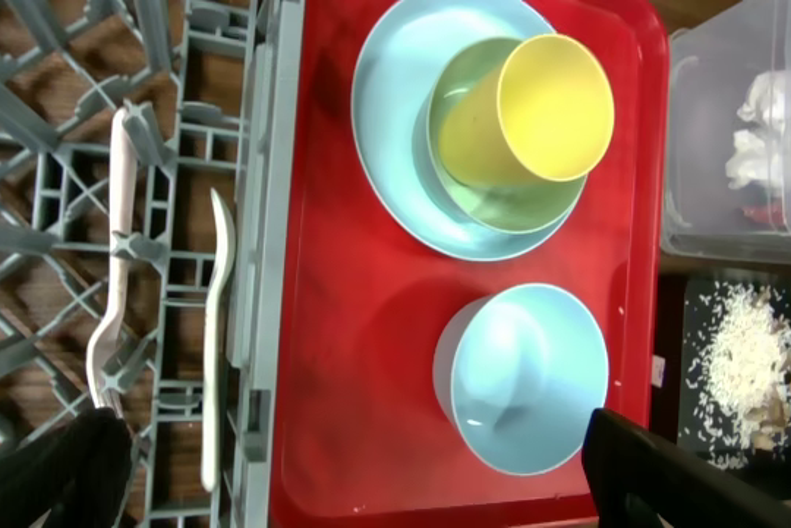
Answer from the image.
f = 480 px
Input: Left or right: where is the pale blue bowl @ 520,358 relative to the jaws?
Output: Right.
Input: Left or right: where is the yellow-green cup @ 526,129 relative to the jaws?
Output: Right.
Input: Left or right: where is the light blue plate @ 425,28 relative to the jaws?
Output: Right.
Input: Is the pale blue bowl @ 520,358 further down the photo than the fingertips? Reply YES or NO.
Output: NO.
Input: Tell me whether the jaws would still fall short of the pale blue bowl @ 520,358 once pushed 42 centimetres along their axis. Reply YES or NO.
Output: NO.
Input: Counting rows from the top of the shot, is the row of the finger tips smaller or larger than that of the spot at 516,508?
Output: Smaller.
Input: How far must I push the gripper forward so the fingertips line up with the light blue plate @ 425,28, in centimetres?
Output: Roughly 28.0 centimetres.
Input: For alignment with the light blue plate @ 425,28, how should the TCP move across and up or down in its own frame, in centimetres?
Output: 4.6 centimetres to the right, 7.5 centimetres up.
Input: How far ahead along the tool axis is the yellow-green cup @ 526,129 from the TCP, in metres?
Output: Roughly 0.220 metres.
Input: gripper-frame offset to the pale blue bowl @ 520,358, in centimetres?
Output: 11.8 centimetres to the right, 13.7 centimetres down, 20.6 centimetres forward.
